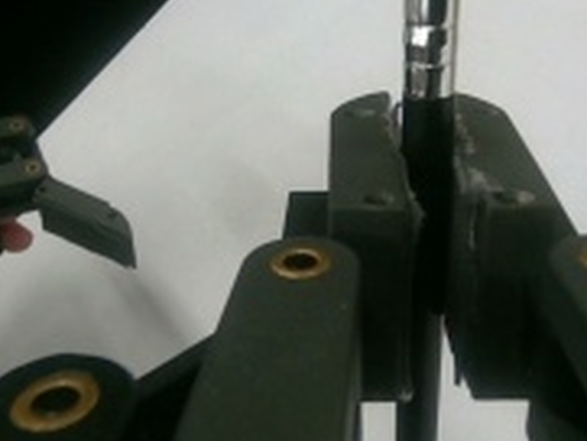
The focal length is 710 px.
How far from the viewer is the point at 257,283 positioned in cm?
7.5

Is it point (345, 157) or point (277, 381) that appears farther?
point (345, 157)

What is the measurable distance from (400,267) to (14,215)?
21.5 cm

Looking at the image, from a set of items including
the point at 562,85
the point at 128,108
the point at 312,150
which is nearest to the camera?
the point at 562,85

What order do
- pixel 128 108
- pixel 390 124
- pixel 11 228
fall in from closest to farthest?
pixel 390 124 → pixel 11 228 → pixel 128 108

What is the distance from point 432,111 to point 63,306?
0.315m

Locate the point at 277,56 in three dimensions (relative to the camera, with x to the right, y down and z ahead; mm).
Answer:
(-8, -90, 383)

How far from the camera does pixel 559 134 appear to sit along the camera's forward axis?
247mm

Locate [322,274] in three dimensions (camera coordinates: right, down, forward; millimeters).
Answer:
(3, 6, 76)

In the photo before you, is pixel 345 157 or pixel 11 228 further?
pixel 11 228

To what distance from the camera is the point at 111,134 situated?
17.25 inches

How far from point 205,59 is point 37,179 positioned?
0.187 m

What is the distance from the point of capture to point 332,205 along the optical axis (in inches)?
3.35

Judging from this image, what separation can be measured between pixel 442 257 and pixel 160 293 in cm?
24.8

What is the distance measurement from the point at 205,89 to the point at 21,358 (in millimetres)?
172

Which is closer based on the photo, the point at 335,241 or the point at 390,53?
the point at 335,241

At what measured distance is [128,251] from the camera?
0.259 m

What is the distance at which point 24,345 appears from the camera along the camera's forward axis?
379 mm

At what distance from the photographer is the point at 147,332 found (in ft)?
1.073

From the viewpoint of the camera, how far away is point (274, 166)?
0.336 metres

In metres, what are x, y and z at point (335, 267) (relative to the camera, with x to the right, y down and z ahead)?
(0.005, 0.005, 0.077)

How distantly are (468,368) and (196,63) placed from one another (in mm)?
367

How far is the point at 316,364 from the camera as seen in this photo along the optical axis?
0.207ft
